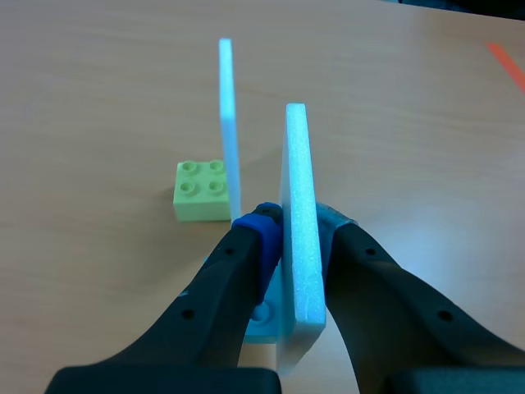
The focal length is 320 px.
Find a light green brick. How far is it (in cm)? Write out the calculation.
Pixel: (201, 199)
Edges: (200, 162), (202, 220)
Size in pixels = sqrt((202 - 200)^2 + (220 - 162)^2) = 58 px
Physical size ≈ 3.5 cm
Distance = focal length * physical size / size in pixels = 320 * 3.5 / 58 = 19.3 cm
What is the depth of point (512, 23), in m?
0.414
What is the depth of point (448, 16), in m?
0.409
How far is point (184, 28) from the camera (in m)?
0.326
